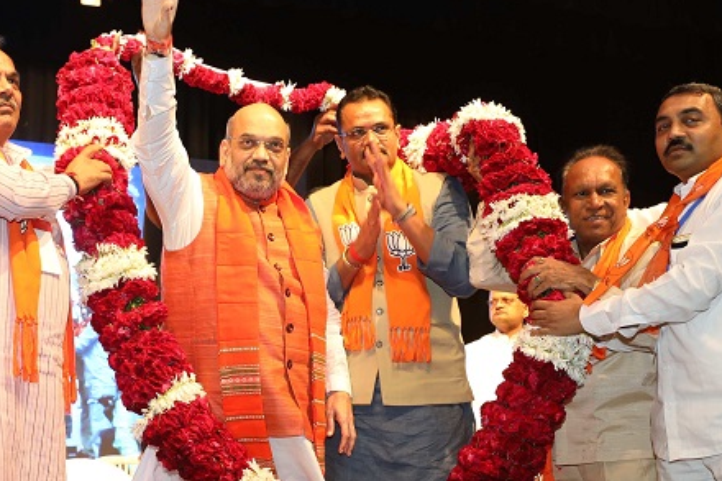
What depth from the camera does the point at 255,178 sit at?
13.2 feet

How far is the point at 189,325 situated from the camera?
155 inches

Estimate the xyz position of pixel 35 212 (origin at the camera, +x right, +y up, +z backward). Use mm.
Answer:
(-853, 73, -3215)

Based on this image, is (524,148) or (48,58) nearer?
(524,148)

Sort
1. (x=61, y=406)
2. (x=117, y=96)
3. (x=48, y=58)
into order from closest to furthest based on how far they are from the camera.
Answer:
(x=61, y=406) < (x=117, y=96) < (x=48, y=58)

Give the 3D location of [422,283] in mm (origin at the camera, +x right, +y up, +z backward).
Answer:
(210, -151, -4294)

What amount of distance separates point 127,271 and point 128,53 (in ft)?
2.32

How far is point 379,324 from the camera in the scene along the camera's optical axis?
4221 millimetres

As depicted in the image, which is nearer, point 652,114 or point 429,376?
point 429,376

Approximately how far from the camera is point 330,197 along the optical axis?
4599 millimetres

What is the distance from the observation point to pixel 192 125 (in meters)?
12.7

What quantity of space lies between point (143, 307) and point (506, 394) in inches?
45.6

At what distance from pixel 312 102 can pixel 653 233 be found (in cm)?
151

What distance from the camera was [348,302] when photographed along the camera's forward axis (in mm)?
4355

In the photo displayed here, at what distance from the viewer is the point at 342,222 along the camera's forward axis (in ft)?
14.7

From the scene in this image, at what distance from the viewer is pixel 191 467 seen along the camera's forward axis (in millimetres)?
3601

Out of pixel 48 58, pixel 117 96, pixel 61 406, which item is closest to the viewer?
pixel 61 406

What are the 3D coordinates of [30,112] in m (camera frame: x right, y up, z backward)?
(-3.28, 1.26, -12.24)

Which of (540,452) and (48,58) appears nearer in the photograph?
(540,452)

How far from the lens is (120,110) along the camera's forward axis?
4.11 metres

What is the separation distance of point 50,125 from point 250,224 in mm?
8819

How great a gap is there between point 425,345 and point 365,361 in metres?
0.21

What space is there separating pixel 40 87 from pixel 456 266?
29.2 feet
